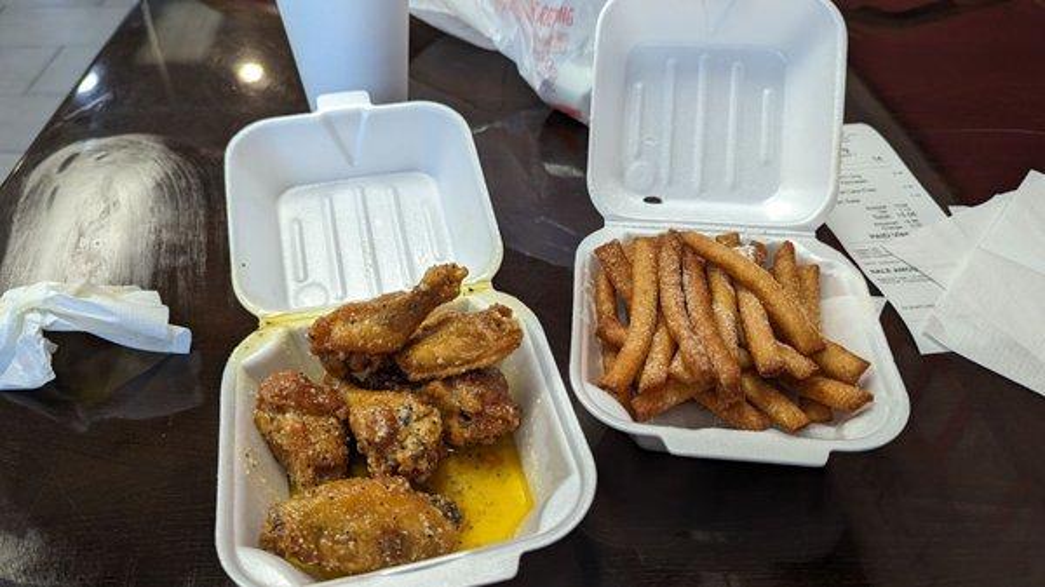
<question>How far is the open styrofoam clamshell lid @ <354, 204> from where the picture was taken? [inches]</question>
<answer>22.6</answer>
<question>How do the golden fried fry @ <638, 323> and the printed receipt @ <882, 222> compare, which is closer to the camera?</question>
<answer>golden fried fry</answer>
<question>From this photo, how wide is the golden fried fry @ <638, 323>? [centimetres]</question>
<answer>1.1</answer>
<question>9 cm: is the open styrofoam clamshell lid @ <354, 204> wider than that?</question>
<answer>Yes.</answer>
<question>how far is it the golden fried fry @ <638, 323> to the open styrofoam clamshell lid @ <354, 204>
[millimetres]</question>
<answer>193</answer>
